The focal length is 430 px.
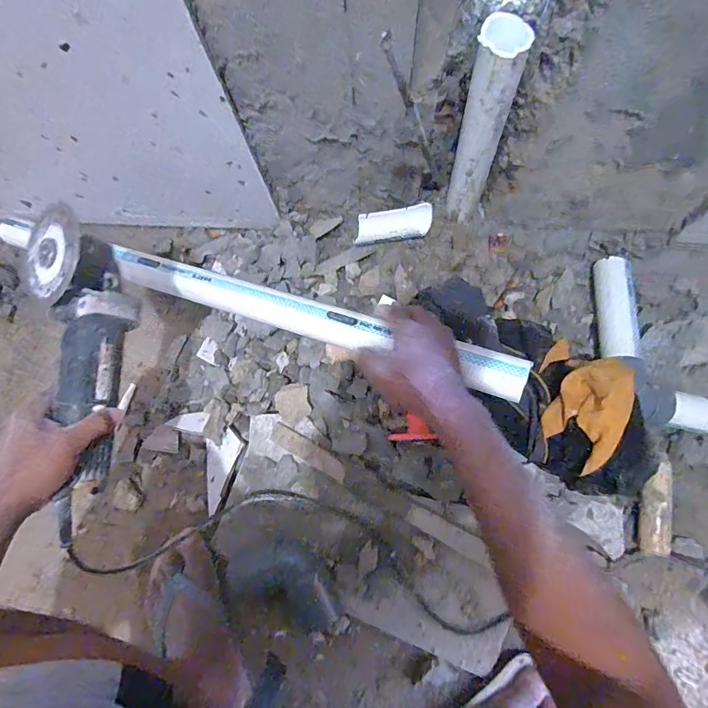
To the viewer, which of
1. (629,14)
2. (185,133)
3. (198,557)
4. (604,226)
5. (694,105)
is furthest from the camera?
(604,226)

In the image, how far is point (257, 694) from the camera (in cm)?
52.2

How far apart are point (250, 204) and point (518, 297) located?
0.419 meters

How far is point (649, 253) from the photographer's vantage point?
653mm

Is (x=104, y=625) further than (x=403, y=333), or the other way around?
(x=104, y=625)

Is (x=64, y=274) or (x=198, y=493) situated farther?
(x=198, y=493)

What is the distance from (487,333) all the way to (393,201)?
0.244m

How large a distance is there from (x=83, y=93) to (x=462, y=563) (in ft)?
2.345

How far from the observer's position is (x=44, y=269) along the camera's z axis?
1.398ft

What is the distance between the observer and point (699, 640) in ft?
1.776

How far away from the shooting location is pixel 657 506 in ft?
1.804

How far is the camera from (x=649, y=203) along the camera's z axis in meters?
0.601

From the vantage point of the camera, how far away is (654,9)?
349 millimetres

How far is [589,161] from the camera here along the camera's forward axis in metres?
0.533

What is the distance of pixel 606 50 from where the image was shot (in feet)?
1.279

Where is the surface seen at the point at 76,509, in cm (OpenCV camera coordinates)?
(-40.5, 22.7, 62.6)

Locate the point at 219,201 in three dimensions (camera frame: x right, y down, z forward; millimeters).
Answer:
(-202, -230, 645)

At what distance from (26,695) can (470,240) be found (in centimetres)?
66.0

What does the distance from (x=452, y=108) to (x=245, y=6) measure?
25.3cm

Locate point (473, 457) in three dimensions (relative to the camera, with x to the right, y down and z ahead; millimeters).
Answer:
(151, 132, 544)

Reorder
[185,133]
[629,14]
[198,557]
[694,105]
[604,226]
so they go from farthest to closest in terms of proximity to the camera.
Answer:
[604,226], [198,557], [185,133], [694,105], [629,14]

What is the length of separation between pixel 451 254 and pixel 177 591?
60.4cm
